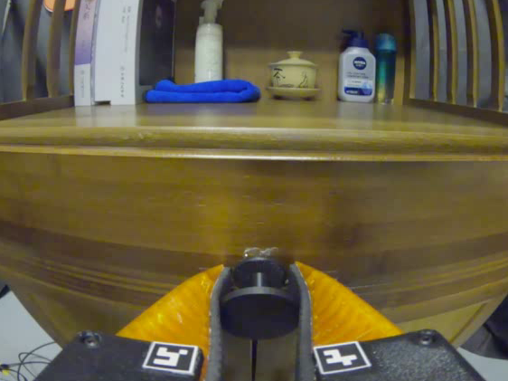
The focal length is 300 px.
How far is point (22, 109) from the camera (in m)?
0.24
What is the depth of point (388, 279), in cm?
16.1
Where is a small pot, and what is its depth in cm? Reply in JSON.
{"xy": [290, 72], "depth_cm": 41.1}
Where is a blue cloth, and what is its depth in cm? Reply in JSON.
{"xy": [230, 90], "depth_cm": 35.9}
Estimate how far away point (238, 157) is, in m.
0.14
